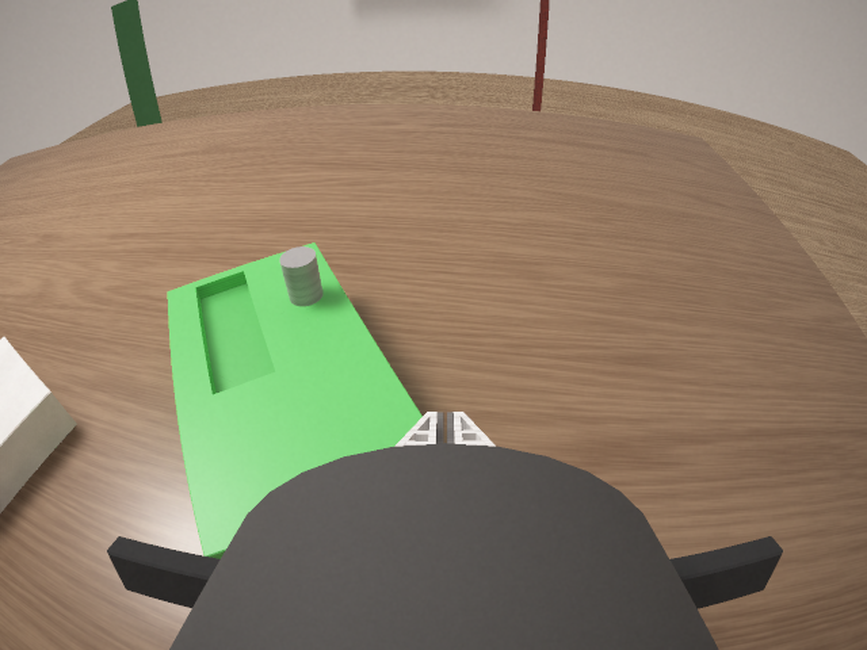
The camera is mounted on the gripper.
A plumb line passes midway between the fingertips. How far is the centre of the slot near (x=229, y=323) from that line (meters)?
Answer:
0.145
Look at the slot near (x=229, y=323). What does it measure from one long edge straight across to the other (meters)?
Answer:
0.033
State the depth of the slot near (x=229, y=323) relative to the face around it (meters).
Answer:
0.010
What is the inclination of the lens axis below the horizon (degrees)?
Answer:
43
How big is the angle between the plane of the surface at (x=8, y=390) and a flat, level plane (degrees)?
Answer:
0
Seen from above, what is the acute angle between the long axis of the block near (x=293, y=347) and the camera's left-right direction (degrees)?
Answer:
62
